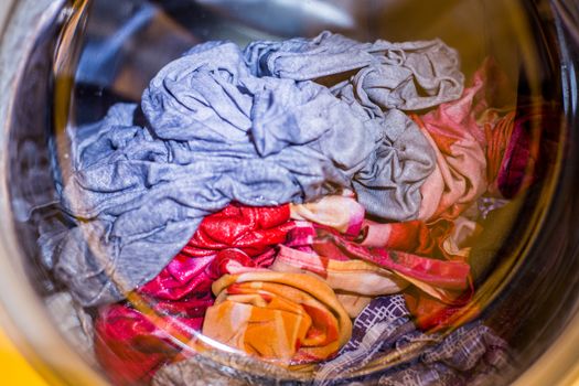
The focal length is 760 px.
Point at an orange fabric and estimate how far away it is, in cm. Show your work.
Position in the image: (278, 317)
Edge pixels: (211, 307), (351, 329)
Size in the image = √((351 - 211)² + (329 - 307)²) = 142 px
True size ≈ 9.6 cm
Depth = focal length · true size / size in the image = 760 · 9.6 / 142 = 51.4 cm
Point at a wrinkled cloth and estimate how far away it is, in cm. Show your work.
Position in the image: (243, 149)
Edge pixels: (41, 238), (458, 66)
Size in the image = √((458 - 41)² + (238 - 66)²) = 451 px
True size ≈ 29.8 cm
Depth = focal length · true size / size in the image = 760 · 29.8 / 451 = 50.2 cm
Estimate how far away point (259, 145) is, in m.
0.480
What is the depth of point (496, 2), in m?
0.572
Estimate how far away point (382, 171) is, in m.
0.516
